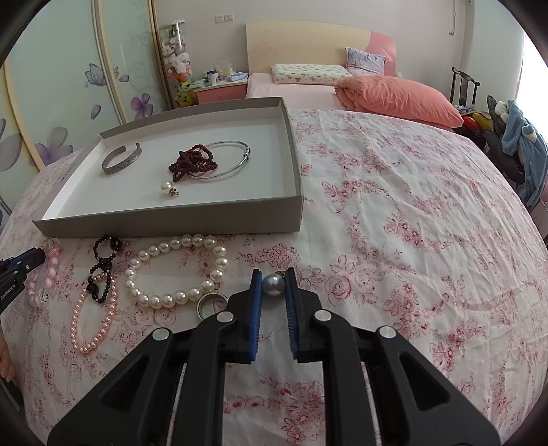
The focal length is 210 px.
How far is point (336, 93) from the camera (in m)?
1.20
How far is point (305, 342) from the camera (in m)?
0.06
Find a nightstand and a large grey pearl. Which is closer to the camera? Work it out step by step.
Nightstand: pixel (223, 90), depth: about 154.2 cm
Large grey pearl: pixel (273, 284), depth: about 12.0 cm
Compare the depths: 12.0 < 154.2
Answer: large grey pearl
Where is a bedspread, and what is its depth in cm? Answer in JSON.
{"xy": [415, 237], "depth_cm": 14.5}
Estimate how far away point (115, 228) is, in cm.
14.1
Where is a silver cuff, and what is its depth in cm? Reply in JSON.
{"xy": [116, 167], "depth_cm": 22.0}
